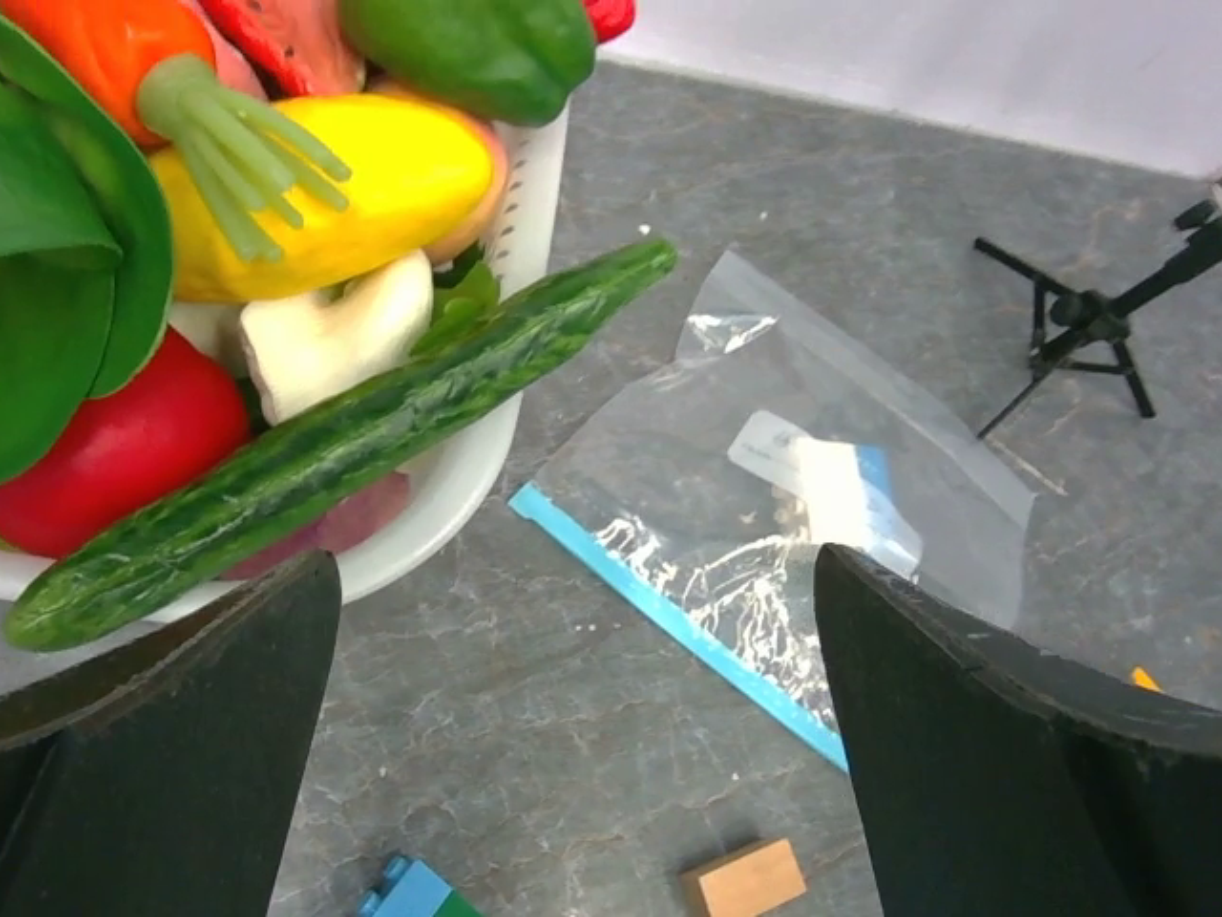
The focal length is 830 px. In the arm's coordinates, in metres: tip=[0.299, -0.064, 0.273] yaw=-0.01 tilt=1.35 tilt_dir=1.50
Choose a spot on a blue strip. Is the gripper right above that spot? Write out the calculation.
Blue strip: at (533, 507)
Where the gripper would land: (406, 748)
Gap right in the image ≈ 0.055 m
Gap up in the image ≈ 0.124 m
Image right, in the arm's axes = (cos(yaw), sin(yaw)) = (cos(-0.01), sin(-0.01)) = (1.000, -0.010)
Image up, in the arm's axes = (-sin(yaw), cos(yaw)) = (0.010, 1.000)
Move = gap right × image right + gap up × image up = 0.055 × (1.000, -0.010) + 0.124 × (0.010, 1.000) = (0.056, 0.123) m
New position = tip + move = (0.299, -0.064) + (0.056, 0.123) = (0.355, 0.059) m
Distance to move = √(0.056² + 0.123²) = 0.135 m
Lined up (within 0.02 m)? 0.135 ≥ 0.02, so no
